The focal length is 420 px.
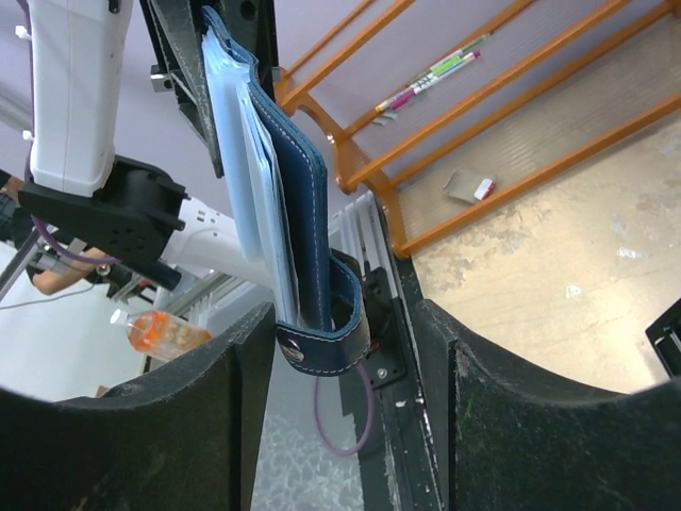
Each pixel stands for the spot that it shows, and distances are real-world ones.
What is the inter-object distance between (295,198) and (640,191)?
0.500 m

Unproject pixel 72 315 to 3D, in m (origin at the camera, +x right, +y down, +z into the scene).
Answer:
(-1.783, 0.354, 2.682)

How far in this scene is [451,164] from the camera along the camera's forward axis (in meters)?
0.714

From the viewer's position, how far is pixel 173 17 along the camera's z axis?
0.202 metres

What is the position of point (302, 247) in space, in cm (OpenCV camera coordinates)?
(-1.6, -0.5, 15.2)

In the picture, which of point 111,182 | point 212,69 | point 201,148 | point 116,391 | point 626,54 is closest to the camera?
point 116,391

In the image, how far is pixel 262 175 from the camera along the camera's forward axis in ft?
0.467

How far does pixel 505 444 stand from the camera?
0.211ft

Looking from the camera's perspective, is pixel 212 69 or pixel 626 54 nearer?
pixel 212 69

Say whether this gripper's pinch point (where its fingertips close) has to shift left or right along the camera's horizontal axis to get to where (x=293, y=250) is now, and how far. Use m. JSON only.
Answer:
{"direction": "left", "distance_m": 0.019}

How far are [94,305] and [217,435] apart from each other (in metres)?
3.239

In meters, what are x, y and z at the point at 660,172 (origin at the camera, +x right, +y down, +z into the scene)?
(0.364, -0.102, 0.480)

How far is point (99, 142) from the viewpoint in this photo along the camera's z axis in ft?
1.168

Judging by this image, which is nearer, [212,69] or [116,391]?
[116,391]

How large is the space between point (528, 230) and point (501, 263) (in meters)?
0.056

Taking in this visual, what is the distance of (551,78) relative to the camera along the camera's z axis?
637 mm

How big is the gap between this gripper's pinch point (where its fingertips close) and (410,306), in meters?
0.487

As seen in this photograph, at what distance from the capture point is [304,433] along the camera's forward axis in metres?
0.629

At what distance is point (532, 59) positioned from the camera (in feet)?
1.585

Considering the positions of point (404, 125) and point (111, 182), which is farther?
point (404, 125)

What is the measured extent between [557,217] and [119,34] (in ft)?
1.678

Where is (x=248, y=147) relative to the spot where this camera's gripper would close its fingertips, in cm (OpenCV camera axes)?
(-3.5, -5.7, 0.3)

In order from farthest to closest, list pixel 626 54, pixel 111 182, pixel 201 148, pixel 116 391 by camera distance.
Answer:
pixel 201 148, pixel 626 54, pixel 111 182, pixel 116 391

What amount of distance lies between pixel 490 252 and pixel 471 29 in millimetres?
328

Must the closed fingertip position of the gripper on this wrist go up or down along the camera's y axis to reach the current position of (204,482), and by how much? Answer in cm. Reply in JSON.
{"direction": "down", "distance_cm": 2.5}

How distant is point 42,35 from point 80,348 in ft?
9.364

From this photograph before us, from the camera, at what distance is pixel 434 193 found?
70.9cm
